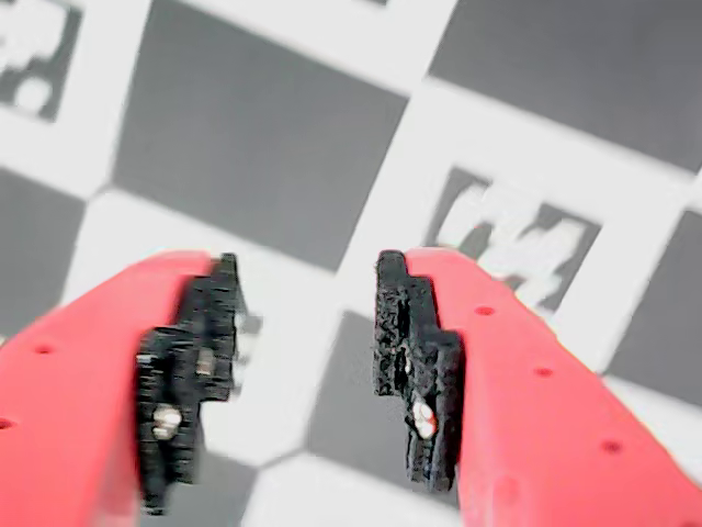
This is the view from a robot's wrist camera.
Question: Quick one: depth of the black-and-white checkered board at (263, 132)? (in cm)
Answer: around 30.3 centimeters

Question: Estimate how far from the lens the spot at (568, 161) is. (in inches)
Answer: around 11.6 inches

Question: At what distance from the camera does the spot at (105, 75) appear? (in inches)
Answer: around 11.9 inches

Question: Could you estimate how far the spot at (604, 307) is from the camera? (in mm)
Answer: around 313 millimeters

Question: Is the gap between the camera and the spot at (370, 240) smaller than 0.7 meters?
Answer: yes

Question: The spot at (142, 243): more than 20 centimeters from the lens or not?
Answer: yes

